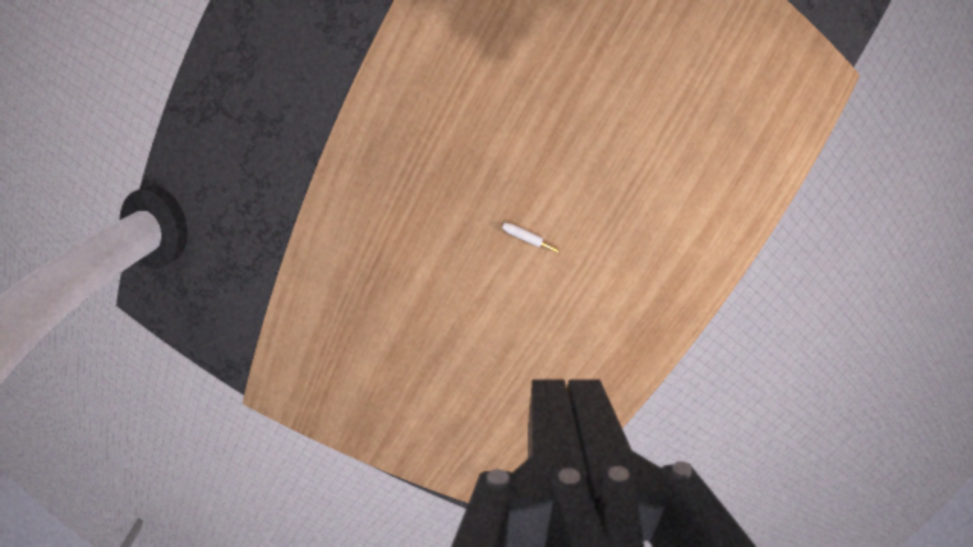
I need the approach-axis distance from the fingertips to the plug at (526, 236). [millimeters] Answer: 282
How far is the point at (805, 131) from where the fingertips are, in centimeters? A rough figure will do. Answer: 41
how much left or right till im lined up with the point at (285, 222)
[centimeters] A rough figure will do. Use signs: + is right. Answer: -22
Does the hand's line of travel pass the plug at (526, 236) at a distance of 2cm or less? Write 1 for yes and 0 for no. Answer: 0
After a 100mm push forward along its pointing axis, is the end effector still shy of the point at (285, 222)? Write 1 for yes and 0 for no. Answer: 1
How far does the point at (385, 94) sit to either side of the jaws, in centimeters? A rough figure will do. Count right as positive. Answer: -11
